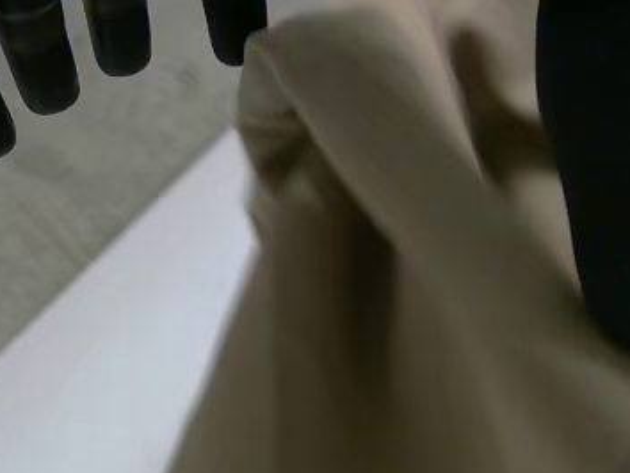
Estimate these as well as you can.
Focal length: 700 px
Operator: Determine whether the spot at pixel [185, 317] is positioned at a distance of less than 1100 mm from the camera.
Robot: Yes
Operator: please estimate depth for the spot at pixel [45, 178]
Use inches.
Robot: 25.6 in
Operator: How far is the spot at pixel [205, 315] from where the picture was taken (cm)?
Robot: 45.1 cm
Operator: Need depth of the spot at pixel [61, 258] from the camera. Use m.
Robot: 0.662 m
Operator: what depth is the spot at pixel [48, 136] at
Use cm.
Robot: 65.1 cm
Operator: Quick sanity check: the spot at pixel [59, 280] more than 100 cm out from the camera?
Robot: No
